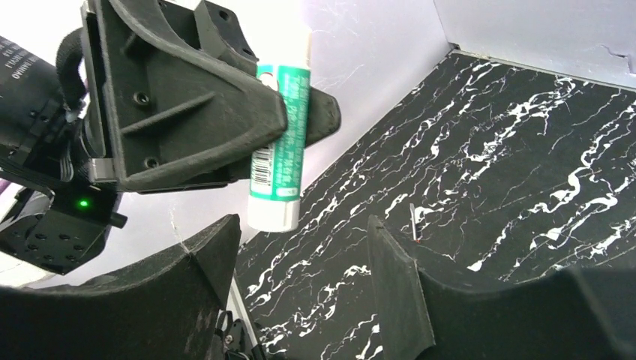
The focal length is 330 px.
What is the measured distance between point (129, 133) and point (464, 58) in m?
0.751

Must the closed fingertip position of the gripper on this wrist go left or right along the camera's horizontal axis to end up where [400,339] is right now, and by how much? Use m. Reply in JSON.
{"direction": "right", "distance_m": 0.029}

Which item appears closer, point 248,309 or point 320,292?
point 320,292

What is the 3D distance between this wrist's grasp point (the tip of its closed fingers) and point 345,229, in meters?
0.475

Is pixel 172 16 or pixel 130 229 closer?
pixel 172 16

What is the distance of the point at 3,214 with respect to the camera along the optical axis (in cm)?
22.5

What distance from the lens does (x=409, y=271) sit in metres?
0.080

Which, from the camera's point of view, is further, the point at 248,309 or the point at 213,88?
the point at 248,309

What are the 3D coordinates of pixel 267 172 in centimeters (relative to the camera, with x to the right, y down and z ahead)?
(-1.8, -0.4, 11.3)

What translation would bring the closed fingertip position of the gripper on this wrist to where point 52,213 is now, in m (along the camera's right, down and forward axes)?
(-0.166, 0.002, 0.060)

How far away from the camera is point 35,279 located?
0.818 feet

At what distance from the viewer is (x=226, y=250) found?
12.3cm

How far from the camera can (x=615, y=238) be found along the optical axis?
0.387m

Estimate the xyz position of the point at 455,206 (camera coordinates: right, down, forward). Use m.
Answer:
(0.221, 0.037, 0.523)

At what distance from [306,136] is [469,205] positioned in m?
0.459

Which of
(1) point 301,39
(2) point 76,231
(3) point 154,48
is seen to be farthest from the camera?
(2) point 76,231

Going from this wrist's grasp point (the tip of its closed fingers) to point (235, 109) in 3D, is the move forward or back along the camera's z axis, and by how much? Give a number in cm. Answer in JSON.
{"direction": "back", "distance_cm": 3.6}

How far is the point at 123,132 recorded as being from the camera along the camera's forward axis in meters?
0.134

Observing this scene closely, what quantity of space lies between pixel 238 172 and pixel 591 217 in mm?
465

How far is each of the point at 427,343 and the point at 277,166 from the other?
7.1 centimetres

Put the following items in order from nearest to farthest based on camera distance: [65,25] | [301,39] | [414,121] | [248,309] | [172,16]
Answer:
[301,39] → [172,16] → [65,25] → [248,309] → [414,121]

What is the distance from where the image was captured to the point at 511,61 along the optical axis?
654mm

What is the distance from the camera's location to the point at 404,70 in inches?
30.38

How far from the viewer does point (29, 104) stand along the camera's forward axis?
0.589 feet

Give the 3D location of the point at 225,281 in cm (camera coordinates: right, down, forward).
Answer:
(-3.4, 3.6, 11.9)

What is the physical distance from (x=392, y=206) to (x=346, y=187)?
12.3cm

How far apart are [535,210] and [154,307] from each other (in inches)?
20.27
